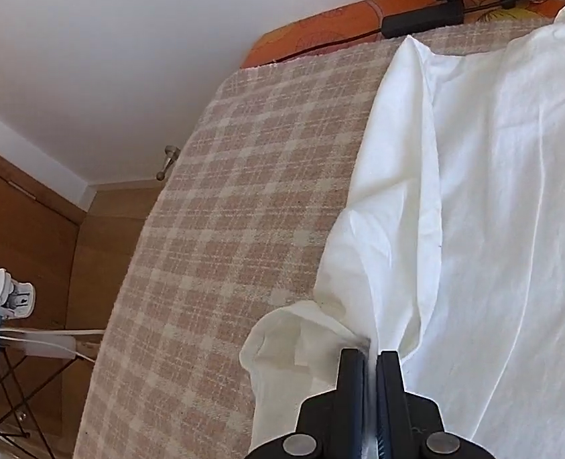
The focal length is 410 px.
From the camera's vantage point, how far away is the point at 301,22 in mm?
430

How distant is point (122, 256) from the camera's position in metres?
1.181

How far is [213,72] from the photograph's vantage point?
594 millimetres

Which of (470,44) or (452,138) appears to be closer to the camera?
(452,138)

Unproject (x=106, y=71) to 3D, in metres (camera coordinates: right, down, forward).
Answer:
(-0.340, -0.295, 0.691)

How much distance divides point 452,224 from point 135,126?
84.6cm

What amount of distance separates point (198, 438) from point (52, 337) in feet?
1.878

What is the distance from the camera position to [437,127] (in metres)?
0.221

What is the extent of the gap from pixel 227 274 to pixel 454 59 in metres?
0.214

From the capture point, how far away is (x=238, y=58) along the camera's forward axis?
1.786 ft

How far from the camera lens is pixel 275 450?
7.4 cm

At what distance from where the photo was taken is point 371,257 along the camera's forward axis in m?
0.135

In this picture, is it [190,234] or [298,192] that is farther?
[190,234]

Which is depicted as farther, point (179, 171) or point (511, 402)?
point (179, 171)

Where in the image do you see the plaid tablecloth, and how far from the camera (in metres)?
(238,210), 0.312 metres

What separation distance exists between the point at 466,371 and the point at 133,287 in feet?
0.989

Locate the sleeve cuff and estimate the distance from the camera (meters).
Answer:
(285, 344), 0.137 meters

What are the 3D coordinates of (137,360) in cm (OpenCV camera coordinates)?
(-12.3, 10.4, 31.4)

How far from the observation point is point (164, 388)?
275mm
